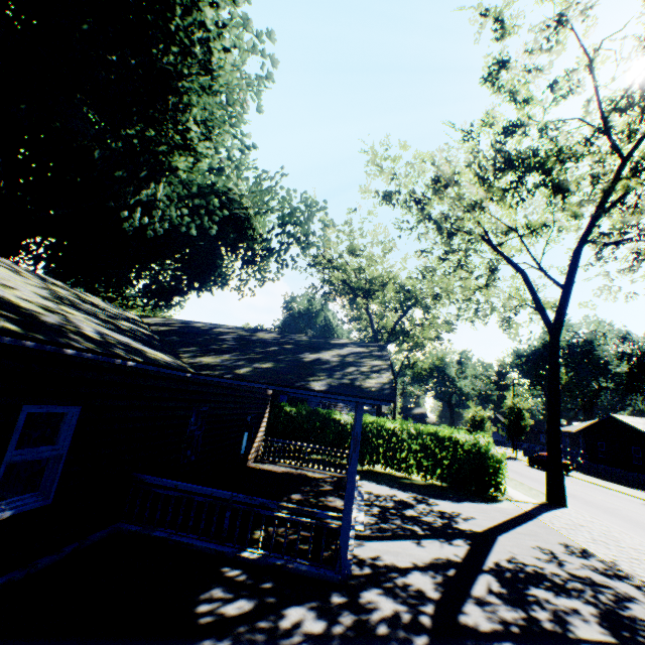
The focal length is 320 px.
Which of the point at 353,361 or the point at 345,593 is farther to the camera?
the point at 353,361

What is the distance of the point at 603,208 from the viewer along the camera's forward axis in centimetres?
1642

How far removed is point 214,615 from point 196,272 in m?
18.7

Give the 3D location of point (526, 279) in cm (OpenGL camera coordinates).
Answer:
(1254, 263, -1981)

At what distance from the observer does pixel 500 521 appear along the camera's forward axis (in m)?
12.2

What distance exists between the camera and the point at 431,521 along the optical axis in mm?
10969

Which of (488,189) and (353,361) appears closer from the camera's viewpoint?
(353,361)

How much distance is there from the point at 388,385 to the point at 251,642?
15.9ft

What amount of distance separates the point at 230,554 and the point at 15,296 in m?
6.04

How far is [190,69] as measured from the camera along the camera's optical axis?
11.9 metres

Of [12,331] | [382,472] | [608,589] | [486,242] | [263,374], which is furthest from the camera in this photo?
[486,242]

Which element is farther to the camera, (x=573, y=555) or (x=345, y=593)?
(x=573, y=555)

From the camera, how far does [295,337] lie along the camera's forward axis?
1219 centimetres

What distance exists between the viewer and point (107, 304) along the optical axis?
37.7 ft

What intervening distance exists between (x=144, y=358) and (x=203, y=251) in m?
16.1

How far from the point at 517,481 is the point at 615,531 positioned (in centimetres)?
943

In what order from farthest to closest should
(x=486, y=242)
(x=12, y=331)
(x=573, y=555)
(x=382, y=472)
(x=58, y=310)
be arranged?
(x=486, y=242)
(x=382, y=472)
(x=573, y=555)
(x=58, y=310)
(x=12, y=331)

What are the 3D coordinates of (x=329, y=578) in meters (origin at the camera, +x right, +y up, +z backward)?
(0.13, -4.91, -6.18)

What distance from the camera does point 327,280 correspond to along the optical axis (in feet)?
122

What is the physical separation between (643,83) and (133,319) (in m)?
22.1

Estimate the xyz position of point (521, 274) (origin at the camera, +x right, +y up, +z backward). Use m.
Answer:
(12.39, 2.98, -20.08)

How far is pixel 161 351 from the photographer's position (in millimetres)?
7414

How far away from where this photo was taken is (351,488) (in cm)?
664
